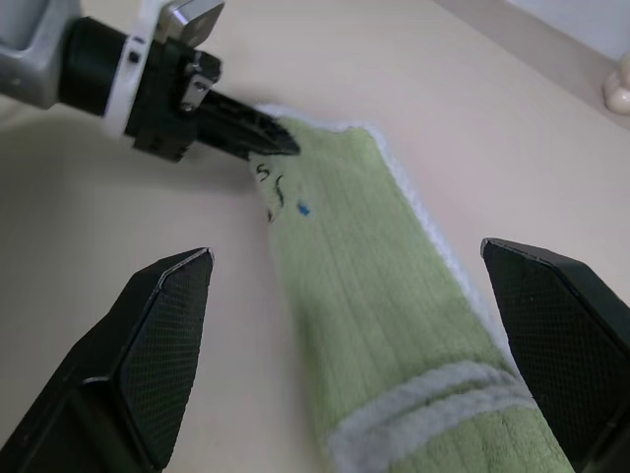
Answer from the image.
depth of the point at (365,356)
17.6 cm
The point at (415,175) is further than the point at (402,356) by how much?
9.9 cm
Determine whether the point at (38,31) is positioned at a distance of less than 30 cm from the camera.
yes
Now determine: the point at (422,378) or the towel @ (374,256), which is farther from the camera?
the towel @ (374,256)
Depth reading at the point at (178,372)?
7.6 cm
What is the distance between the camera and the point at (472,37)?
52.1 cm
